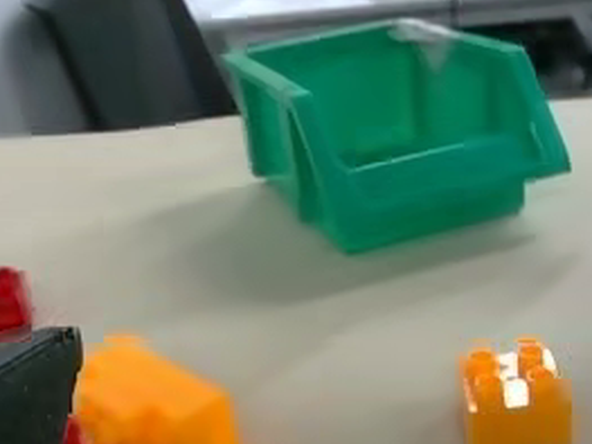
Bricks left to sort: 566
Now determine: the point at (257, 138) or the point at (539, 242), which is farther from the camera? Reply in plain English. I think the point at (257, 138).
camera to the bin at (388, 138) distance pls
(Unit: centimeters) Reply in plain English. 57.3 cm, roughly.
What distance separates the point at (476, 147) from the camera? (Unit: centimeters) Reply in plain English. It's 42.2 cm away.
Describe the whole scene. An open green plastic bin stands on a light-coloured table, with two orange pieces in front of it and some red at the left edge. A dark gripper finger reaches in at the lower left. The background is blurry, with dark and grey shapes beyond the table.
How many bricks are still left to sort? 566 bricks
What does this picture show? A green plastic bin sits on a pale tabletop with orange and red toy bricks nearby.
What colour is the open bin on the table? The bin is green.
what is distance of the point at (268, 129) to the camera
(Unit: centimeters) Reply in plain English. Maybe 50.0 cm.
